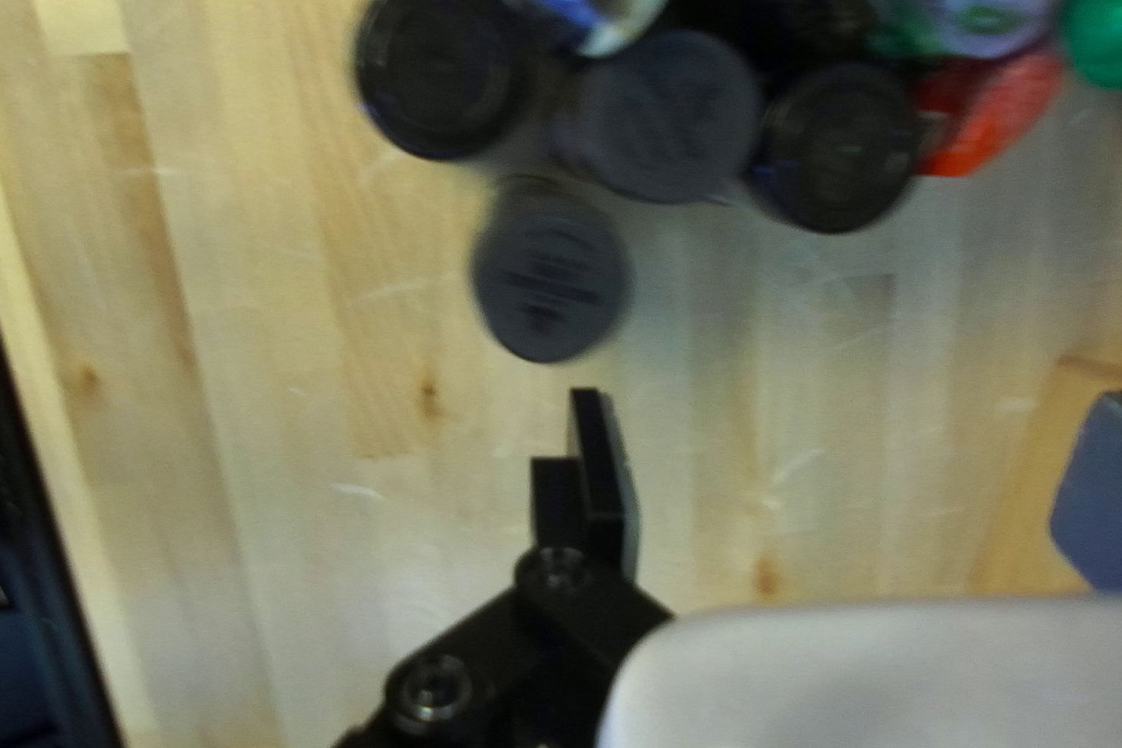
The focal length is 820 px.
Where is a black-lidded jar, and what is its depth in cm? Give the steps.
Location: (659, 107)
Opposite edges: (574, 74), (749, 152)
Apparent size = sqrt((749 - 574)^2 + (152 - 74)^2) = 192 px
True size: about 4.8 cm
Depth = focal length * true size / apparent size = 820 * 4.8 / 192 = 20.5 cm
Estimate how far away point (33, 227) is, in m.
0.310
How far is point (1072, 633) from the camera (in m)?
0.087
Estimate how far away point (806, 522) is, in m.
0.368
